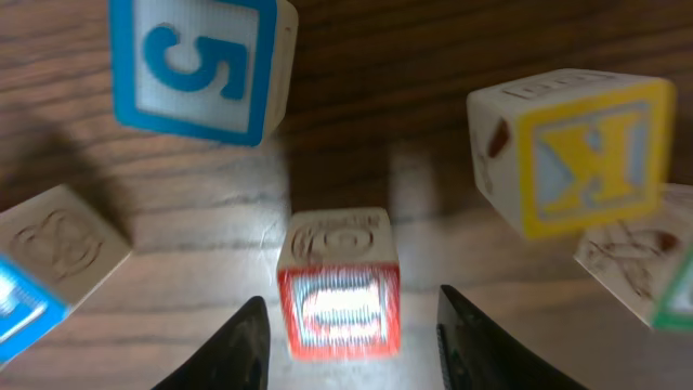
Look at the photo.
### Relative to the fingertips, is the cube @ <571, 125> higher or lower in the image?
Higher

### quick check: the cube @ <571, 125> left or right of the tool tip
Right

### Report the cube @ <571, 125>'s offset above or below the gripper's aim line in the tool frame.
2.1 in up

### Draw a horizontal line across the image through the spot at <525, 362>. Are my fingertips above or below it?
Above

